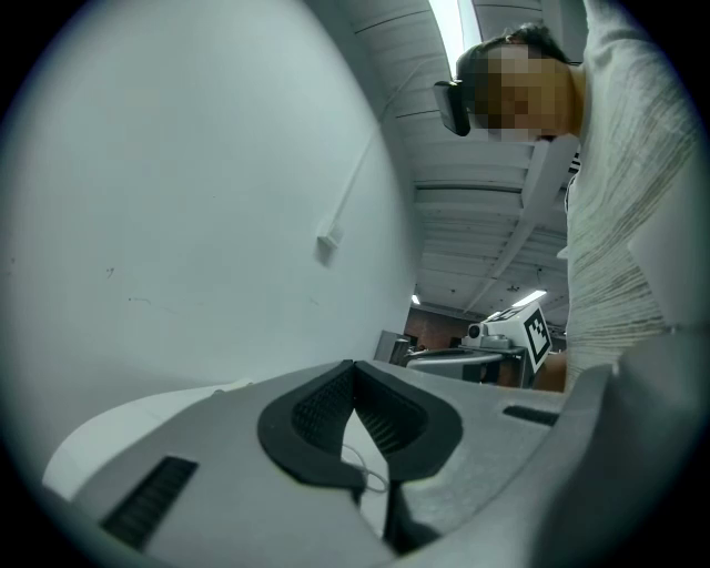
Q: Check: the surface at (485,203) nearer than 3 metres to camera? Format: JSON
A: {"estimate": true}
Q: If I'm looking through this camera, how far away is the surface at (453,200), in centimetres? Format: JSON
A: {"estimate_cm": 145.8}
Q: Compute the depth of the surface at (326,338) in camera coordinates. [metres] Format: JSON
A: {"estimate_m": 0.732}
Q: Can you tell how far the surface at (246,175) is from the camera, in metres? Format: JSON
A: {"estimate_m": 0.330}
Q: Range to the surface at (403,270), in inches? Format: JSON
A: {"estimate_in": 64.0}
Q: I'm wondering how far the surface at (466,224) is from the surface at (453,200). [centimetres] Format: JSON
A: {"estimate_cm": 61.4}
